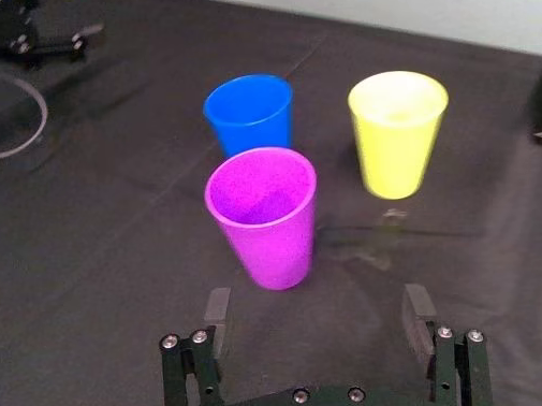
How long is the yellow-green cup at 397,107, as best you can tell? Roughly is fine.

~94 millimeters.

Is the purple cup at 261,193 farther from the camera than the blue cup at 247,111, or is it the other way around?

The blue cup.

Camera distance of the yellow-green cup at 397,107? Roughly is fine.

~325 millimeters.

